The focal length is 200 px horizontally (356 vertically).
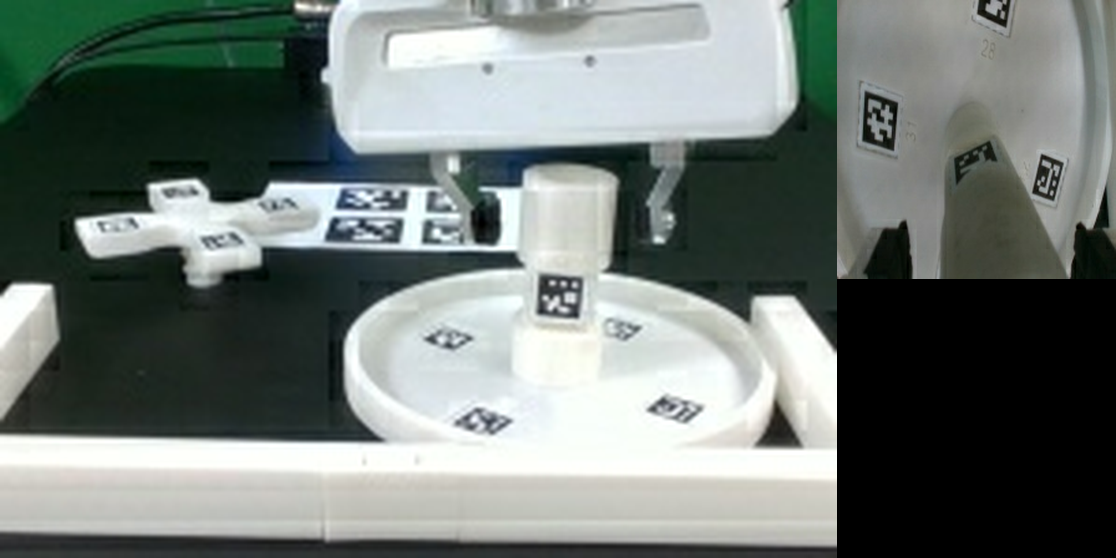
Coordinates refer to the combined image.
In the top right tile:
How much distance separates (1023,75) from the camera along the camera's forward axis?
0.136 m

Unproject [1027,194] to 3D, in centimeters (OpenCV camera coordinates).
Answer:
(1.9, 1.3, 7.7)

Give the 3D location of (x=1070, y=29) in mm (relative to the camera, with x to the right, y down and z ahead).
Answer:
(62, -41, 134)

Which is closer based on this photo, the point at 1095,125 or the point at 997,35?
the point at 997,35

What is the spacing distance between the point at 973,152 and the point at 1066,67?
0.082m

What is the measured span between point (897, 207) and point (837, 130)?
4.7 centimetres

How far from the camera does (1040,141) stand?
0.149 metres

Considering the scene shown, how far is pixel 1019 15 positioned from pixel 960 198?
84mm

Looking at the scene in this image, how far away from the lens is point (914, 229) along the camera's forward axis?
148mm

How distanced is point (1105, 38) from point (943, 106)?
0.110 metres

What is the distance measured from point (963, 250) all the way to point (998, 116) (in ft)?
0.282

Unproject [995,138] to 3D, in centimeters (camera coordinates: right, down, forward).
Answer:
(0.9, 0.0, 10.6)

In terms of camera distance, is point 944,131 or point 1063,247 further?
point 1063,247

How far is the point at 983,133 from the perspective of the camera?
113 millimetres

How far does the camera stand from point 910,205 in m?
0.143

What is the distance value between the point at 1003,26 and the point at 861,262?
4.10 inches

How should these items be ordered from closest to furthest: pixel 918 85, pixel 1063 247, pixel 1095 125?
pixel 918 85, pixel 1095 125, pixel 1063 247

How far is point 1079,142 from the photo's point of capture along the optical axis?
0.153 meters

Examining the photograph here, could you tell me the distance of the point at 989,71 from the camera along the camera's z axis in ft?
0.433

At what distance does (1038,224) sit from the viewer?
6.4 centimetres

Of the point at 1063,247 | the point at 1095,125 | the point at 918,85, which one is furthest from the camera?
the point at 1063,247

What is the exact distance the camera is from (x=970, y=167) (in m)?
0.093

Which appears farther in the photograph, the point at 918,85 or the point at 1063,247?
the point at 1063,247
